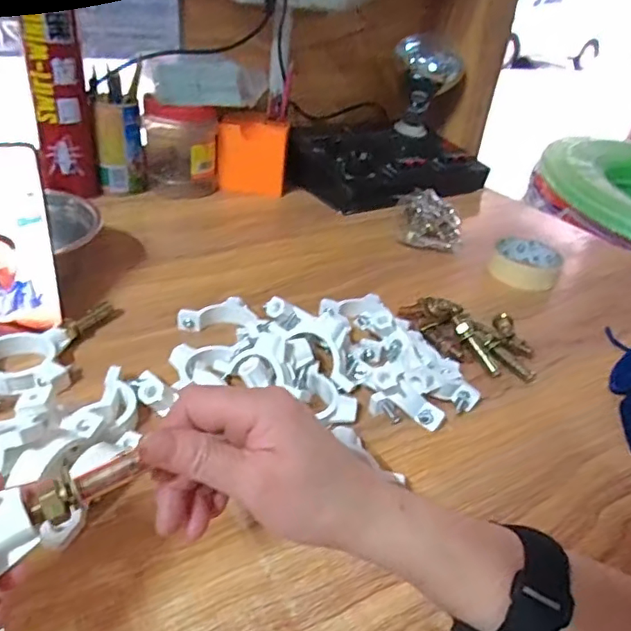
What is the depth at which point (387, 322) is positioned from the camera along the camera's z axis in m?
0.47

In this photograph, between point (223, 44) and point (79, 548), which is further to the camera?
point (223, 44)

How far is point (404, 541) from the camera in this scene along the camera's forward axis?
0.24 m

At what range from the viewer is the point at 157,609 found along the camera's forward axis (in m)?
0.29

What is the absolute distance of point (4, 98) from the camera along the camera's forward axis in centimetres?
65.6

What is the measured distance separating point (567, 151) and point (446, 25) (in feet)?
1.17

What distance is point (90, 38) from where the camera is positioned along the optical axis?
70.9cm

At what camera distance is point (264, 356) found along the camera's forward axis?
0.42m

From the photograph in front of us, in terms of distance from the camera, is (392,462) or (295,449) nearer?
(295,449)

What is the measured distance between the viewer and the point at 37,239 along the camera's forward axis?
0.46m

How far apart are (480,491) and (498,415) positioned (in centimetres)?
8.9

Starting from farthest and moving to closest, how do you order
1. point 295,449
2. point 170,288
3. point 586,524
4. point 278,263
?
point 278,263
point 170,288
point 586,524
point 295,449

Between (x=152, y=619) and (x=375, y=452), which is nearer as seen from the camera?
(x=152, y=619)

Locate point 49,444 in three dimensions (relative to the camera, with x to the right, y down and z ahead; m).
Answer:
(-0.163, 0.079, 0.333)

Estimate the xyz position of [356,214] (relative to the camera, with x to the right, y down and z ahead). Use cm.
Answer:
(5.9, -14.4, 77.4)

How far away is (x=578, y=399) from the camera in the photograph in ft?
1.58

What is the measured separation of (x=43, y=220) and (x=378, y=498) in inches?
14.58

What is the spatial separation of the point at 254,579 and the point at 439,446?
17.1 cm

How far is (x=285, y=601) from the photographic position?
302 millimetres

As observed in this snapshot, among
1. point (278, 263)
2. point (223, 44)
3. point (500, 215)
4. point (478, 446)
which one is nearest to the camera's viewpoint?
point (478, 446)

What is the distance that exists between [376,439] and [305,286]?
0.25 m

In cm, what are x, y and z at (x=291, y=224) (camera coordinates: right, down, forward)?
(-3.3, -12.6, 75.0)

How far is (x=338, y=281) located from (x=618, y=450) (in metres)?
0.33
